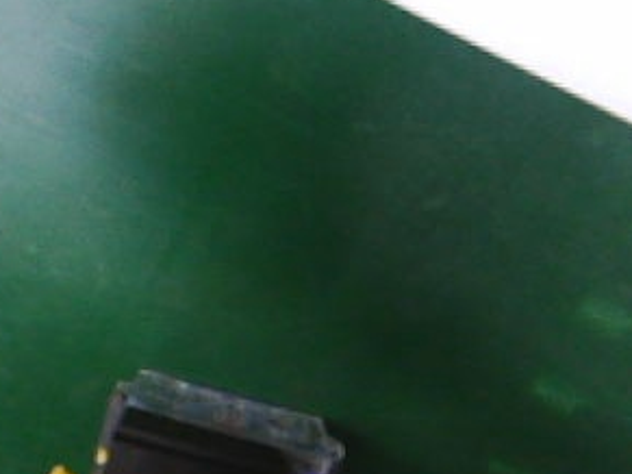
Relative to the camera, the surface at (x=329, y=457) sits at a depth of 15.4 cm.
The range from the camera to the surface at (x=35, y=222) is 17.1 cm.
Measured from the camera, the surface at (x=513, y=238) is 17.7 cm away.
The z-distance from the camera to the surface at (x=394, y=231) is 17.6 cm.
